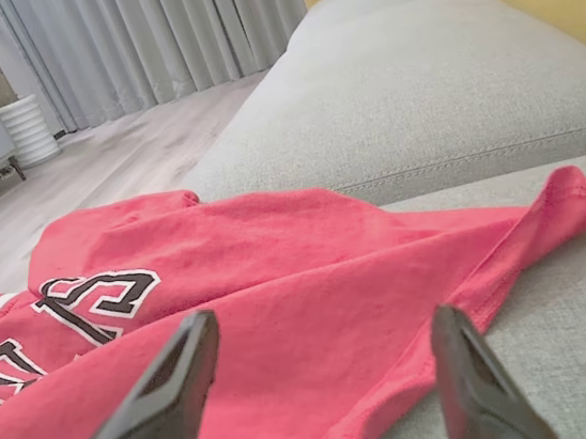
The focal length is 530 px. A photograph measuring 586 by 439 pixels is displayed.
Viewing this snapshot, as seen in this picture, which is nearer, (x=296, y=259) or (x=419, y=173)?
(x=296, y=259)

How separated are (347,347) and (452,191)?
196 millimetres

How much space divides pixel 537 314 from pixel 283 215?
0.121 m

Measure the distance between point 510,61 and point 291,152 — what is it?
275 millimetres

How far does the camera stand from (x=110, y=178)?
230.4cm

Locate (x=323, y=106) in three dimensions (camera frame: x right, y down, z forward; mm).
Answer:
(39, -140, 681)

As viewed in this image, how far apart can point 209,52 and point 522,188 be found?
3.473 meters

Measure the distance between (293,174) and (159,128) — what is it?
99.62 inches

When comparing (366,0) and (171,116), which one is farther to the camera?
(171,116)

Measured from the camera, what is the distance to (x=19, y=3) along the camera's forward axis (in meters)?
3.574

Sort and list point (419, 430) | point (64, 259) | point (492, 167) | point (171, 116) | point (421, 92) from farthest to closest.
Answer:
1. point (171, 116)
2. point (421, 92)
3. point (492, 167)
4. point (64, 259)
5. point (419, 430)

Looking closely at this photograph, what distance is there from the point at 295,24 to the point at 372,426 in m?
3.510

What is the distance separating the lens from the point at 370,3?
1.693 meters

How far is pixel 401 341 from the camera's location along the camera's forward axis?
0.198m

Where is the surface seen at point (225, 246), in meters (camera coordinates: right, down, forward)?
(-0.030, 0.012, 0.238)

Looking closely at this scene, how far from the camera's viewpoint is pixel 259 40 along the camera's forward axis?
350.3 centimetres

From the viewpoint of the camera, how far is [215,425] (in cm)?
18.1

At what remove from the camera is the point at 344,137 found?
1.897 feet

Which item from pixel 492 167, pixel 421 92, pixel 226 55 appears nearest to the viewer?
pixel 492 167

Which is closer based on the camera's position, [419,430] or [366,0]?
[419,430]

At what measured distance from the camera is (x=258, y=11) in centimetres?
343.9

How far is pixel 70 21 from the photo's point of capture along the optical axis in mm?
3585

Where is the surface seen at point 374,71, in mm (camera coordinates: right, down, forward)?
(114, -205, 758)
